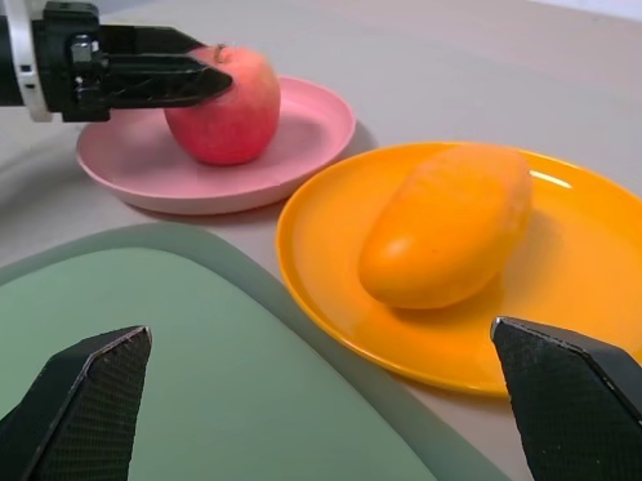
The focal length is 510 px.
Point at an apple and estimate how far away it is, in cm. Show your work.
Location: (226, 129)
Opposite edges: (201, 162), (253, 51)
Apparent size = √((253 − 201)² + (162 − 51)²) = 123 px
Physical size ≈ 7.7 cm
Distance from the camera = focal length × physical size ÷ apparent size = 510 × 7.7 ÷ 123 = 31.9 cm
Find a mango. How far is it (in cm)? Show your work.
Location: (447, 232)
Opposite edges: (395, 192), (505, 262)
Apparent size = √((505 − 395)² + (262 − 192)²) = 130 px
Physical size ≈ 5.8 cm
Distance from the camera = focal length × physical size ÷ apparent size = 510 × 5.8 ÷ 130 = 22.8 cm
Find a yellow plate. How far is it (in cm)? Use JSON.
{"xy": [598, 267], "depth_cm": 25.3}
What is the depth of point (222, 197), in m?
0.30
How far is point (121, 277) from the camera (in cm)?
27.5
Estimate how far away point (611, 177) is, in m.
0.32
